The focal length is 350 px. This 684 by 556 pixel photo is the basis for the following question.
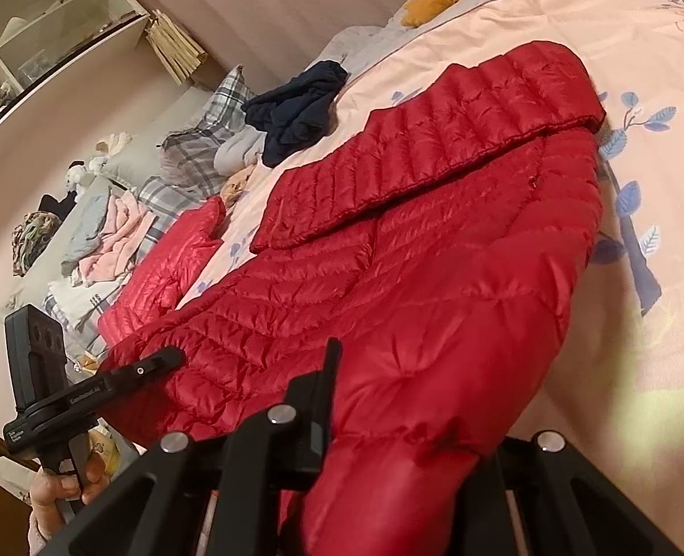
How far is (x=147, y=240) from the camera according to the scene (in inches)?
37.58

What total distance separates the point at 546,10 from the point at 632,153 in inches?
17.87

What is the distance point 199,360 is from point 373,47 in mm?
1031

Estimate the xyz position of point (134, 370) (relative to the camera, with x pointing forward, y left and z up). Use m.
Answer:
(0.220, 0.153, -0.070)

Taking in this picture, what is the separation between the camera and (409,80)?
0.634m

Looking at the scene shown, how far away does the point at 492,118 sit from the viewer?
234 millimetres

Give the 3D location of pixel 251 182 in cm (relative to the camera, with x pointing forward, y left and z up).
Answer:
(97.7, 26.7, 27.7)

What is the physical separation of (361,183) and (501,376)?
0.260 m

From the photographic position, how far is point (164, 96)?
1.539m

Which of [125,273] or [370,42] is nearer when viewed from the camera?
[125,273]

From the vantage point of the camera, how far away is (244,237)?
2.295ft

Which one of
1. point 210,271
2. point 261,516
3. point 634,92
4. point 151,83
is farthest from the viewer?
point 151,83

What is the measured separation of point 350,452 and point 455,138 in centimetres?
25.4

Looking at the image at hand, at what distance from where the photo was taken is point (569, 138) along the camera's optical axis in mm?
186

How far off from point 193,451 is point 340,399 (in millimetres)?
40

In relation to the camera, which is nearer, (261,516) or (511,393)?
(261,516)

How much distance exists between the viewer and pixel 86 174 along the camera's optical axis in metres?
1.228

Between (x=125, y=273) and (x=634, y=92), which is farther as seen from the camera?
(x=125, y=273)

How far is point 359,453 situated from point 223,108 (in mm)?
1491

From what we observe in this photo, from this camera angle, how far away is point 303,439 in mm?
79

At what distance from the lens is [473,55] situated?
511mm

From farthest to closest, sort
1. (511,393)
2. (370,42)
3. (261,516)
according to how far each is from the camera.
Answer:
1. (370,42)
2. (511,393)
3. (261,516)

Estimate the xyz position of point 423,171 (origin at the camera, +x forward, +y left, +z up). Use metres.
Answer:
(0.263, -0.064, 0.084)
